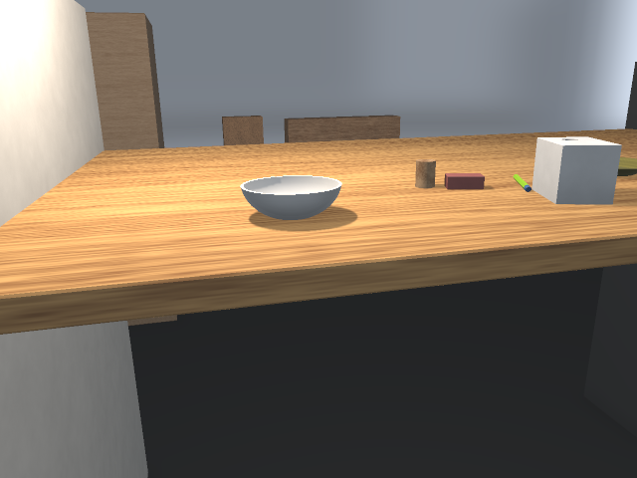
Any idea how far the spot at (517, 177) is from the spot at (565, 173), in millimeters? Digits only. 145
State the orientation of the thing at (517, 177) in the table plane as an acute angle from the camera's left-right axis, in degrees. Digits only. 79
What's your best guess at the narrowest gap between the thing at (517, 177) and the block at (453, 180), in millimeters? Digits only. 50
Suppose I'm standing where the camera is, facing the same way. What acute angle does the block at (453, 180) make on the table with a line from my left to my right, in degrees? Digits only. 4
